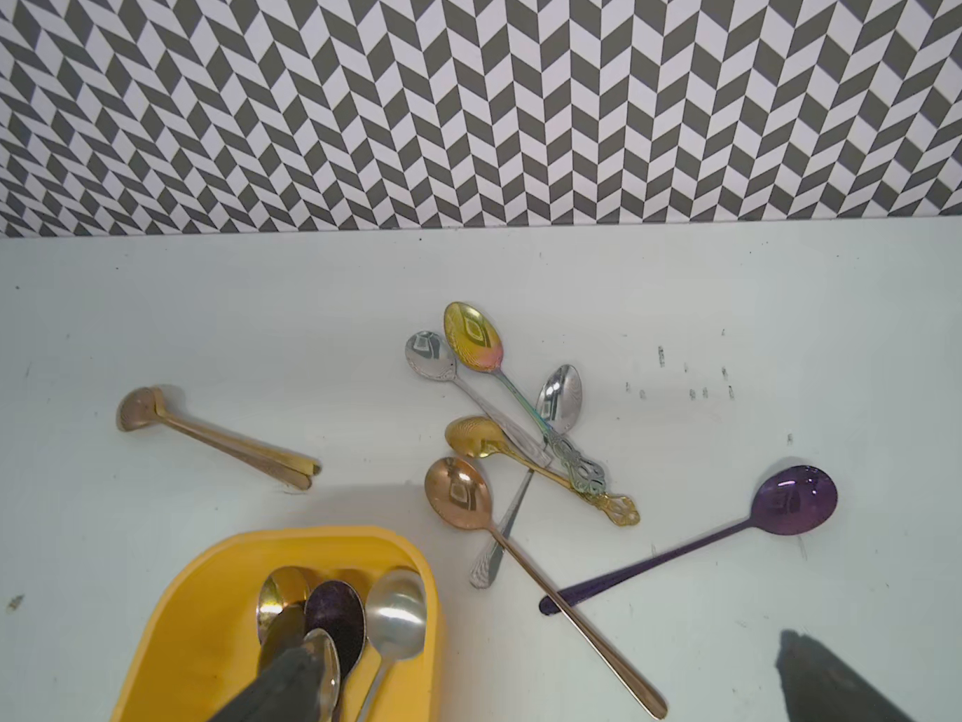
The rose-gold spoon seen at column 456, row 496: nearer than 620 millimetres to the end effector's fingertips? yep
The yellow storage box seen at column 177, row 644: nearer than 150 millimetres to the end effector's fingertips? nope
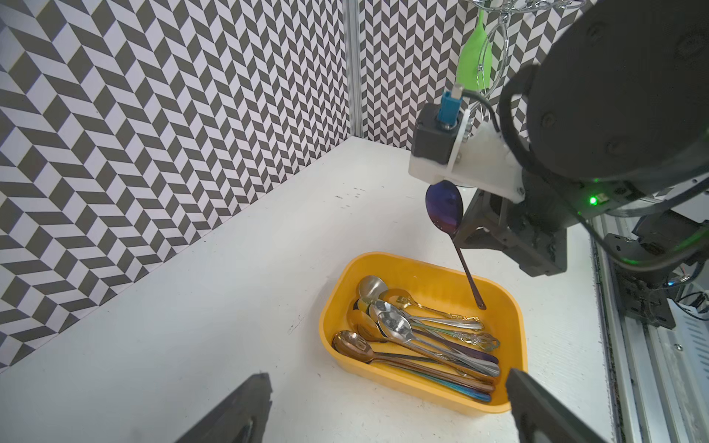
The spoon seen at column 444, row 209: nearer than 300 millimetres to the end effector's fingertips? yep
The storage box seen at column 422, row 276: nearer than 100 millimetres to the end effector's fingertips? nope
